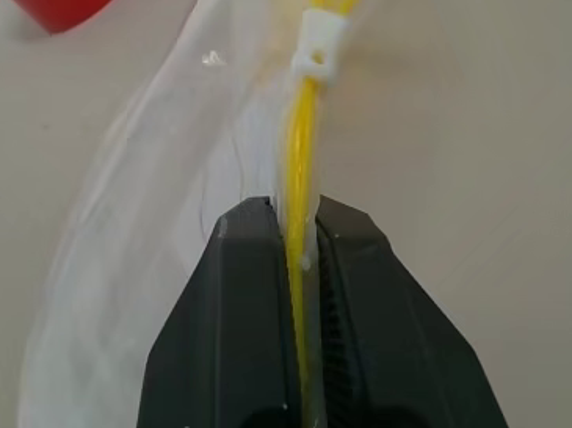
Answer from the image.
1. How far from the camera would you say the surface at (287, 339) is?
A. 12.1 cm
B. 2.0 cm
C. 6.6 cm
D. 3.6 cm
C. 6.6 cm
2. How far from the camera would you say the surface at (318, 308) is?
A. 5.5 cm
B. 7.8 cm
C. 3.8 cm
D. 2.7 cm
B. 7.8 cm
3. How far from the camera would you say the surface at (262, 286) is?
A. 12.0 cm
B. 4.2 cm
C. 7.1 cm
C. 7.1 cm
